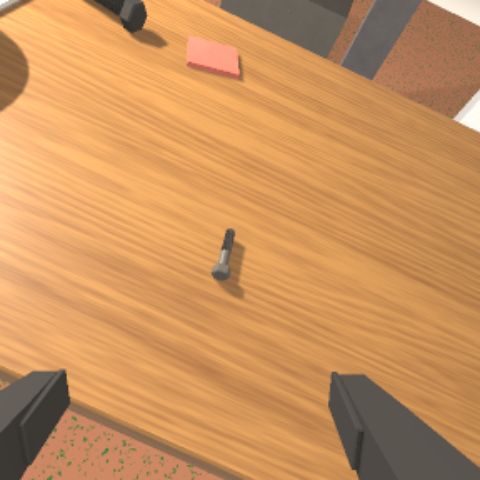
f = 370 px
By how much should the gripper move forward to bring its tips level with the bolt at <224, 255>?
About 17.4 cm
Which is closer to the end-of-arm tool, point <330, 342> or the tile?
Point <330, 342>
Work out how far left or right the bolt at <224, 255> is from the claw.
Right: 0.3 cm
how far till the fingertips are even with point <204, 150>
About 27.8 cm
